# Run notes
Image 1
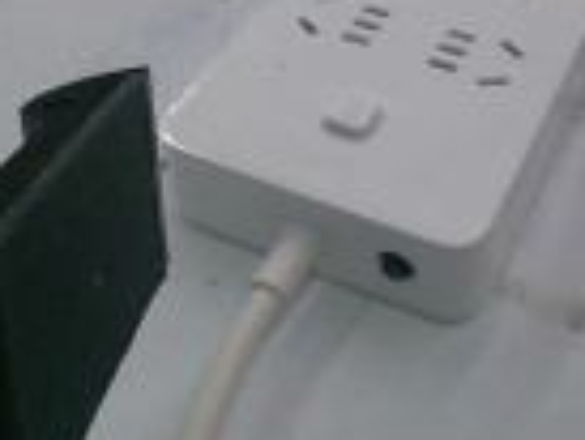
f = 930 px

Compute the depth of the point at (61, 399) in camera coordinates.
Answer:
8.5 cm
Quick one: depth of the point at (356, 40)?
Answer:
24.6 cm
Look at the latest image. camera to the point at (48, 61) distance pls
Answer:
29.8 cm
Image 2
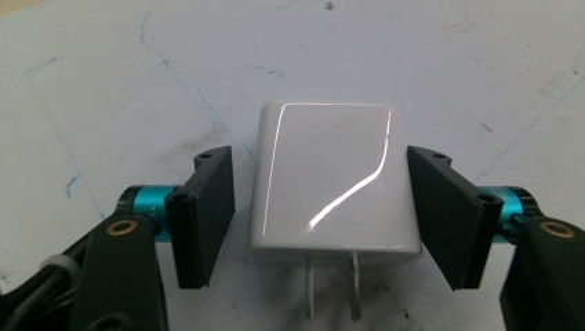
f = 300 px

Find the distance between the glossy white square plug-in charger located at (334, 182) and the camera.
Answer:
7.7 cm
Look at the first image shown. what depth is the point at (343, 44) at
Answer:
24.5 cm
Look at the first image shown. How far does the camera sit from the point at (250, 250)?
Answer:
24.4 cm
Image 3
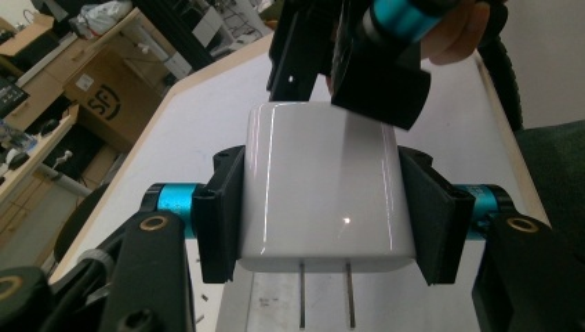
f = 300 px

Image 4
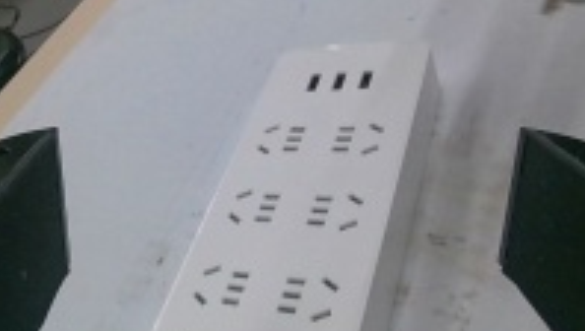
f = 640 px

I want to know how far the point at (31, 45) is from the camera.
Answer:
212.0 cm
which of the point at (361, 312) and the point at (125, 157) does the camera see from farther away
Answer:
the point at (125, 157)
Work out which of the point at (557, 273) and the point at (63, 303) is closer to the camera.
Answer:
the point at (557, 273)
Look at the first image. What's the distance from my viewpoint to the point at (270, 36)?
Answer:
25.0 cm
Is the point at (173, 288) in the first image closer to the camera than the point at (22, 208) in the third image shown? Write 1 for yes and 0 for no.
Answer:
1
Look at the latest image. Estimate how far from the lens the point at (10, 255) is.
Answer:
8.1 cm
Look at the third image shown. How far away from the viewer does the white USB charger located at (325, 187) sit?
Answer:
8.7 cm
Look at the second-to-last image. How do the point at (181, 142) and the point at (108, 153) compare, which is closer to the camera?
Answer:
the point at (181, 142)
